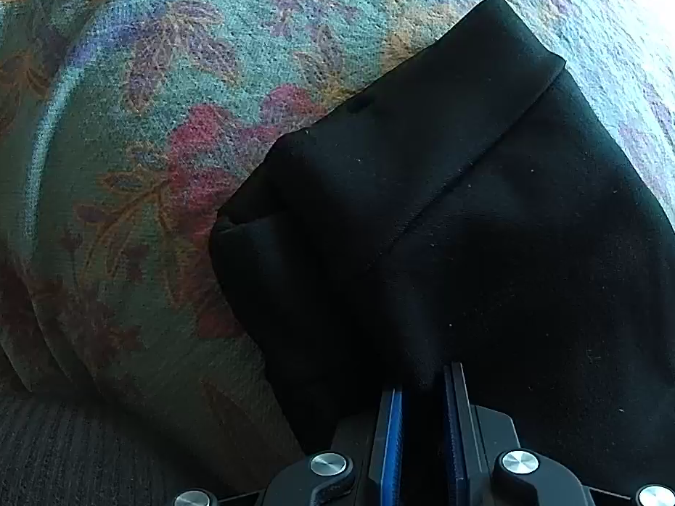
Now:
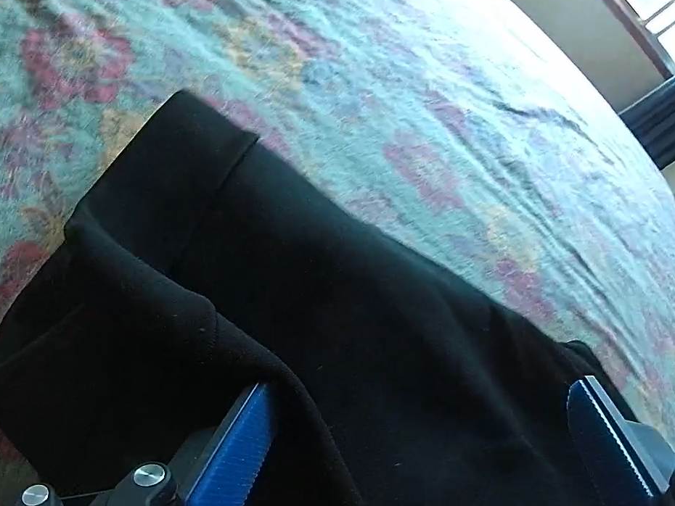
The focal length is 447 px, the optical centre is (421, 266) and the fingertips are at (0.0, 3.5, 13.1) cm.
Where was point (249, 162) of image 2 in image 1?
[560, 85]
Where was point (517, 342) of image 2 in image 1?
out of view
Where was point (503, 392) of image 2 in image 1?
out of view
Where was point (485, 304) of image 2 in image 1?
out of view
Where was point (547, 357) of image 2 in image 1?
out of view
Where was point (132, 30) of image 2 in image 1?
out of view
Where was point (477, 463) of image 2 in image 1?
[667, 430]
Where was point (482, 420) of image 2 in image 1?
out of view
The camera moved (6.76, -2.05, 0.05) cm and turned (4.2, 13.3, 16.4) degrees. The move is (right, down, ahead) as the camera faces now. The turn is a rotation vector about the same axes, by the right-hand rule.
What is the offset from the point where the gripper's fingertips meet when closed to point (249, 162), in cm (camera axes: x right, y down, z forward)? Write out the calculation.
In image 1: (560, 85)
Lens distortion: too large to triangulate
Depth ≈ 17.4 cm
Right of the camera ≈ -7.2 cm
Down from the camera ≈ -4.4 cm
Offset = (right, down, depth) - fingertips = (-7.2, -4.4, 17.4) - (0.0, 3.5, 13.1) = (-7.2, -7.9, 4.3) cm
Between the fingers? no
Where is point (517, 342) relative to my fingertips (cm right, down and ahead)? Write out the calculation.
In image 1: out of view, so can't triangulate
Depth ≈ 24.1 cm
Right of the camera ≈ 5.3 cm
Down from the camera ≈ 4.2 cm
Offset = (right, down, depth) - fingertips = (5.3, 4.2, 24.1) - (0.0, 3.5, 13.1) = (5.3, 0.7, 11.0) cm
Between the fingers? no
